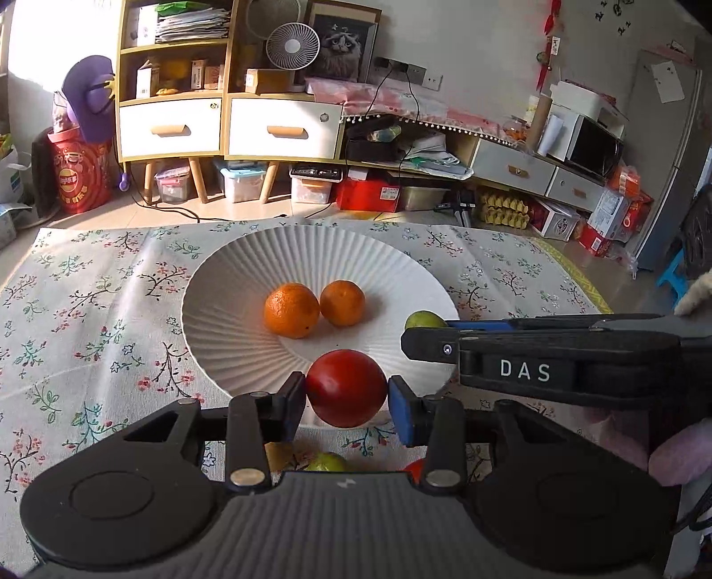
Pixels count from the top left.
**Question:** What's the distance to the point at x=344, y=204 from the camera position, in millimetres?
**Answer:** 1165

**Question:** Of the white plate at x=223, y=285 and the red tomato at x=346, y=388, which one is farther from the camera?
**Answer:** white plate

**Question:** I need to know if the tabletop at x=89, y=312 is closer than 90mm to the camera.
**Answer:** No

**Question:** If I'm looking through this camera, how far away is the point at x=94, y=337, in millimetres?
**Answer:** 214

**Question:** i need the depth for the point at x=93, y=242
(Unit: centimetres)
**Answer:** 30.5

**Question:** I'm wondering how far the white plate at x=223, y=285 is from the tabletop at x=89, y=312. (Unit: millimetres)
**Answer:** 134

